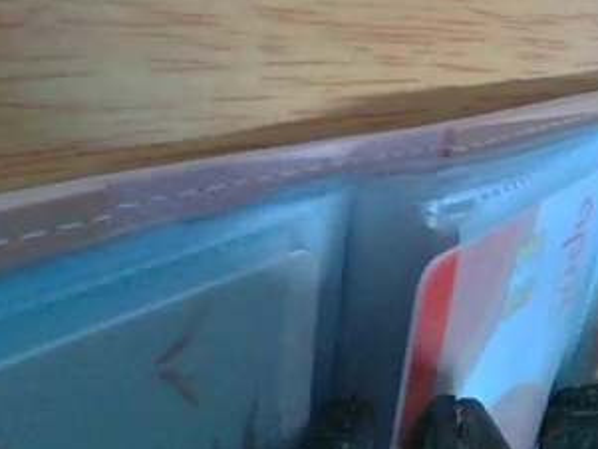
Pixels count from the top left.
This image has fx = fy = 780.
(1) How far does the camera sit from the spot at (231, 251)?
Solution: 7.9 centimetres.
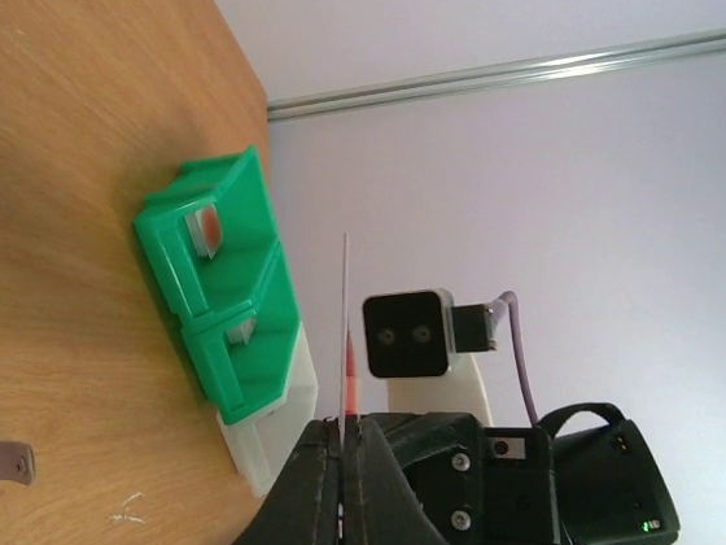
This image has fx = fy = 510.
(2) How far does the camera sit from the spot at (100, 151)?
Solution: 39.7 centimetres.
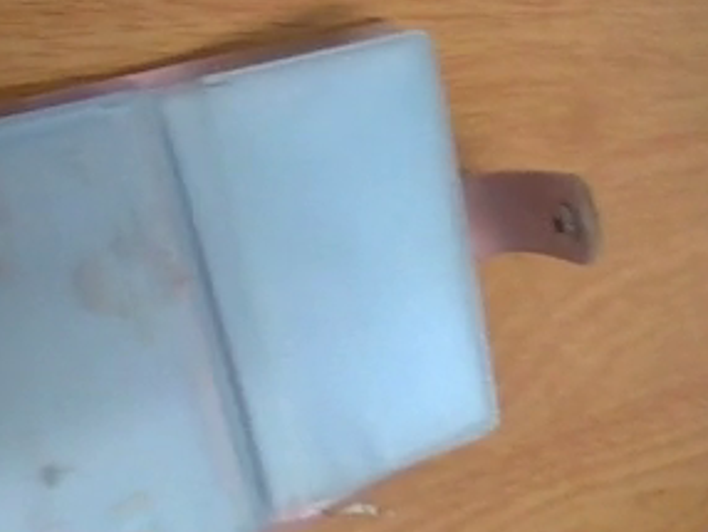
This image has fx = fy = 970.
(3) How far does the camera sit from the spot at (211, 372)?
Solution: 19.0 centimetres.
